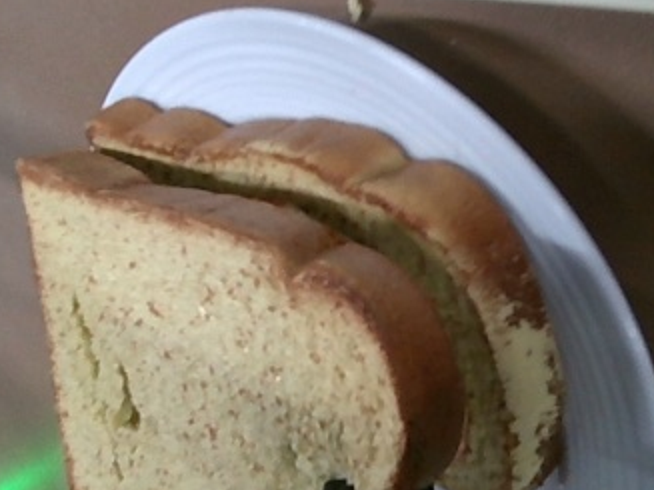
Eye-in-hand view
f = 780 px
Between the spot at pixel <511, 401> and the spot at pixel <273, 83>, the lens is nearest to the spot at pixel <511, 401>.
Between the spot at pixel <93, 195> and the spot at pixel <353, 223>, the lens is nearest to the spot at pixel <353, 223>.
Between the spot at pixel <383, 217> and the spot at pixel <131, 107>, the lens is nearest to the spot at pixel <383, 217>.
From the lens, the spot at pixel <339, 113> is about 18.5 cm away.
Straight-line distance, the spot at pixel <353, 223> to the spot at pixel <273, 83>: 5.3 cm.
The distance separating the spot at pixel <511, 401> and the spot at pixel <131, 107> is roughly 13.5 cm.
